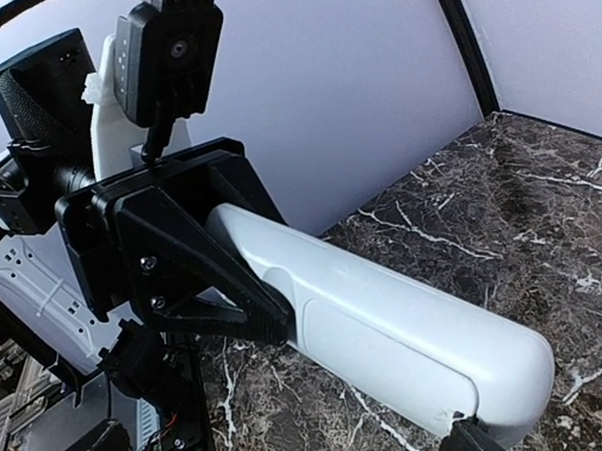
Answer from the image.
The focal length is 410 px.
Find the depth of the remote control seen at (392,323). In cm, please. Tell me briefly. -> 10.6cm or so.
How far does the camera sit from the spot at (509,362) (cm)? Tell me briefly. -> About 8.6cm from the camera.
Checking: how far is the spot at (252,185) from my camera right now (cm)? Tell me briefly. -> Looks like 17.7cm.
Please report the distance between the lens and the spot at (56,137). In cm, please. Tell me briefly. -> It's roughly 19.3cm from the lens.
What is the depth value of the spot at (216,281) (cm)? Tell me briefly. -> Roughly 14.3cm.
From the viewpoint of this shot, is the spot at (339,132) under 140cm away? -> yes
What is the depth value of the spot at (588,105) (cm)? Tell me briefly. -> Somewhere near 52.3cm.
